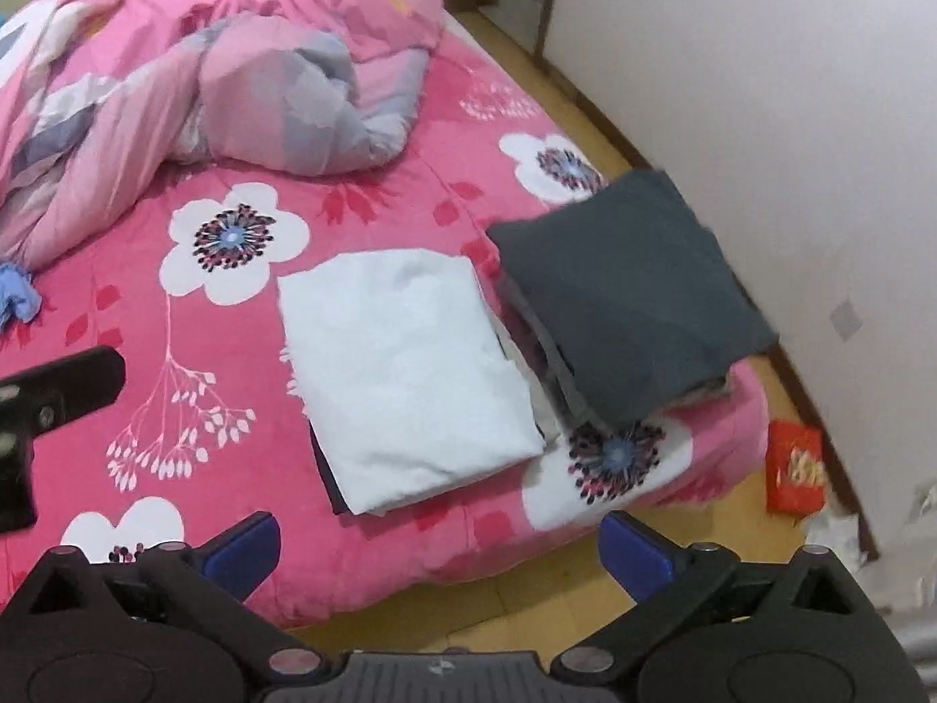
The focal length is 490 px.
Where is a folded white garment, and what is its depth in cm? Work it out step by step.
Location: (409, 373)
Opposite edges: (304, 407), (496, 333)
Size in pixels = √((496 − 304)² + (407 − 333)²) = 206 px
Actual size ≈ 21.0 cm
Distance from the camera = focal length × actual size / size in pixels = 490 × 21.0 / 206 = 50.0 cm
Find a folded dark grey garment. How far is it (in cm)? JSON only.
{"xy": [631, 299], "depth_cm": 46.0}
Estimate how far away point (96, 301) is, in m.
0.589
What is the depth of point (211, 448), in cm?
51.9
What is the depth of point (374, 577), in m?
0.490
